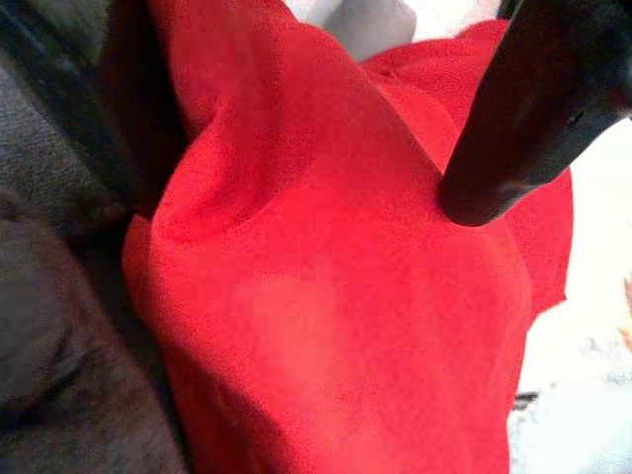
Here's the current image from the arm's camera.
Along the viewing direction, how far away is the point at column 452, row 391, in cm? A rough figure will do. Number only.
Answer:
10
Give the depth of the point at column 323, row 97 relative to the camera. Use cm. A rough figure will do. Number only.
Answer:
8
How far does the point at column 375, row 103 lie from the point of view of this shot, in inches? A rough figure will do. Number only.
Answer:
4
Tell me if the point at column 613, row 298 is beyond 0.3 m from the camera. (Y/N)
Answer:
Y
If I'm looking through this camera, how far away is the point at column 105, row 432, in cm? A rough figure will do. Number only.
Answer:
7
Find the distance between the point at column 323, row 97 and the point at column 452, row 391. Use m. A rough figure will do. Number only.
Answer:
0.08
